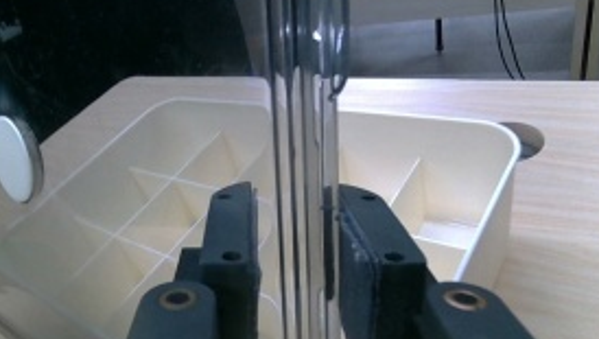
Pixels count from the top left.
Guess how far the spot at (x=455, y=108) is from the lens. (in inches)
About 16.3 inches from the camera.
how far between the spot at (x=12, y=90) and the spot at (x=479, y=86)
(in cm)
Close to 36.3 centimeters.
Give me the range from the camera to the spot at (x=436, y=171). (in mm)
That's 298 millimeters.
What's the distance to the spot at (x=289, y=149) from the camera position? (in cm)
It's 8.6 centimeters away.
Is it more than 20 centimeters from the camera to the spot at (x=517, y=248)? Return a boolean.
True
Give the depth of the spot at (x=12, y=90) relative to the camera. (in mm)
Its depth is about 215 millimeters.
